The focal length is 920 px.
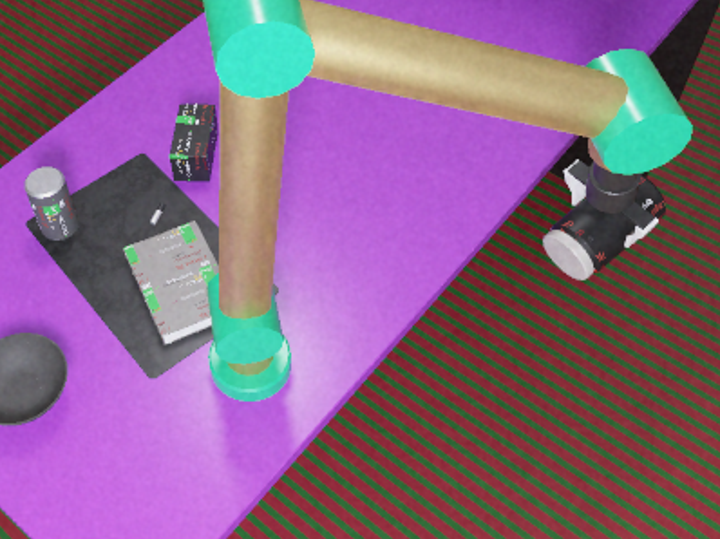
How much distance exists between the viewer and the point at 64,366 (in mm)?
1331

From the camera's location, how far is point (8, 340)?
4.423 feet

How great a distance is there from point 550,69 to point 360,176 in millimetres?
673

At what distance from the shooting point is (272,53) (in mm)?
830

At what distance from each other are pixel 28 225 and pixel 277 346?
1.831 feet

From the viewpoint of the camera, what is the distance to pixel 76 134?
164.9cm

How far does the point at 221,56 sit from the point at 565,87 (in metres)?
0.37

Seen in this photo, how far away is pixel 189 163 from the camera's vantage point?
1552 mm

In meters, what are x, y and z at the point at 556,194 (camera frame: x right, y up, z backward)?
(0.549, 0.216, -2.700)

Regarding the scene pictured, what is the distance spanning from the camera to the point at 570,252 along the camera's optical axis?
1.24 m

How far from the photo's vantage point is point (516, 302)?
97.84 inches

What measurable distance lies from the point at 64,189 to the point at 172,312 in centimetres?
27.1

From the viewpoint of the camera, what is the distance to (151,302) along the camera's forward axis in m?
1.42

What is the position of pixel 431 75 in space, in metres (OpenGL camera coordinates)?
(0.069, 0.191, -0.910)

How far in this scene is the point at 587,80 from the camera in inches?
38.77

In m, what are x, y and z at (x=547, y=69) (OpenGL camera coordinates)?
(0.189, 0.205, -0.964)
